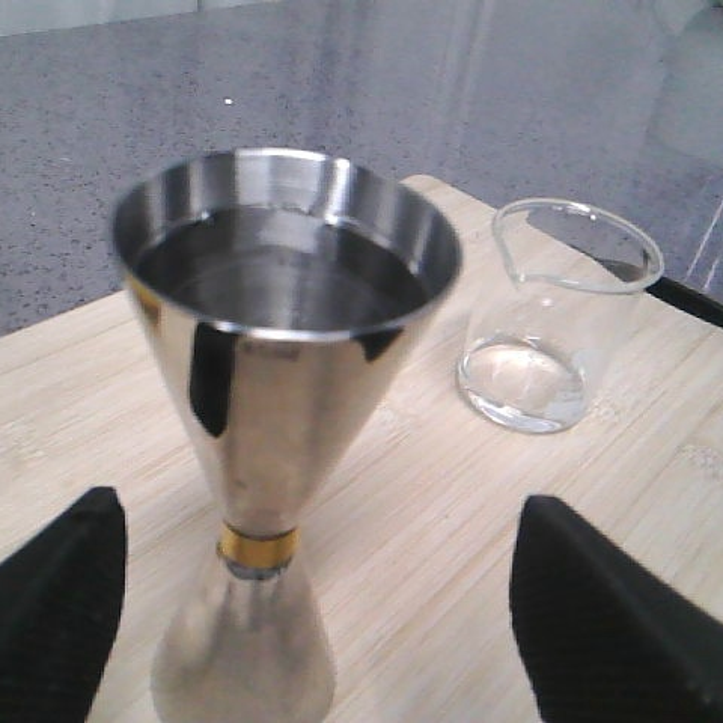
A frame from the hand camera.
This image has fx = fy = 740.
### For the gripper to line up with the jigger, what vertical move in the gripper's own frame is needed?
up 42 mm

### If the hand keeps moving straight where it points, how far until the fingertips are level with the jigger?
6 mm

### The jigger sideways from the fingers: how far?
left 5 mm

